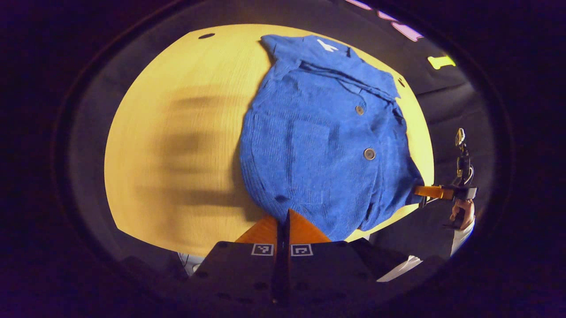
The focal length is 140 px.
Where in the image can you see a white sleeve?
[460,232]

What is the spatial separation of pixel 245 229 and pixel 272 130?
15.7 cm

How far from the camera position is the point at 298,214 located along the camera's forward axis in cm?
12.6

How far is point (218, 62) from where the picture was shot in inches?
6.86

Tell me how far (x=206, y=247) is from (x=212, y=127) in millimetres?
199

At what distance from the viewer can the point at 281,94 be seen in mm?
196

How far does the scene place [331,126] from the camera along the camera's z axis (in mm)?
216

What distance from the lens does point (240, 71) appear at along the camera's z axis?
0.604ft

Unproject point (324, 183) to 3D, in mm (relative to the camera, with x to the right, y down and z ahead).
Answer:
(61, 35, 198)

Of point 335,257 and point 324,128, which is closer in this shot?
point 335,257

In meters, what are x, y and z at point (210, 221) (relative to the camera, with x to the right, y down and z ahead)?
(-0.098, 0.090, 0.158)

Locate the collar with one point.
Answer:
(325,48)

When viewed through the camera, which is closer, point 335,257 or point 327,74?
point 335,257

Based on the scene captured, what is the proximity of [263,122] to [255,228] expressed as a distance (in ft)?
0.478

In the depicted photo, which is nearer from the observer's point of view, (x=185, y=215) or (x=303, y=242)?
(x=303, y=242)

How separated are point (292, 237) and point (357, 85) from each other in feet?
1.142

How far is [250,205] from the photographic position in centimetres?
17.6

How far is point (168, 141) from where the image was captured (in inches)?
5.75

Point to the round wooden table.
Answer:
(177, 146)

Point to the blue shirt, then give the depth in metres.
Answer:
[322, 146], 0.203 metres

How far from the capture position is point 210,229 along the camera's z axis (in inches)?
6.16
